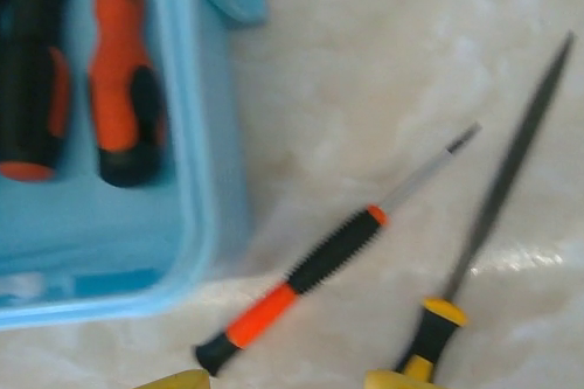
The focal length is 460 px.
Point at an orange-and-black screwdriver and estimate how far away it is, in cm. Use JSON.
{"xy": [126, 97], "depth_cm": 18.0}
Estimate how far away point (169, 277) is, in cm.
12.7
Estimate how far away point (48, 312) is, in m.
0.132
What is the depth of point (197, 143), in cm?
12.9
